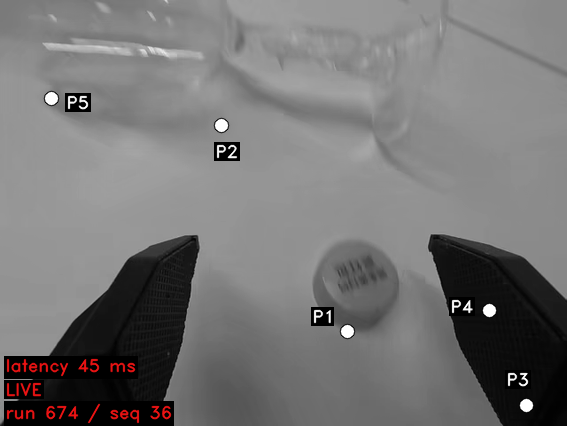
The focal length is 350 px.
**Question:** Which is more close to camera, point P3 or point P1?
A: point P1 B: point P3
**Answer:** B: point P3

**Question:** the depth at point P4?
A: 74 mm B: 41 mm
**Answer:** A: 74 mm

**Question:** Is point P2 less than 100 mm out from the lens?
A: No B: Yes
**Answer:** A: No

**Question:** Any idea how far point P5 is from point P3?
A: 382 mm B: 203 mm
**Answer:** B: 203 mm

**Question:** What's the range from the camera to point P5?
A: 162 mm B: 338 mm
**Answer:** A: 162 mm

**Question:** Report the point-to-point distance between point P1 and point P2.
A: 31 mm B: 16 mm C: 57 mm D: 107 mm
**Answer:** D: 107 mm

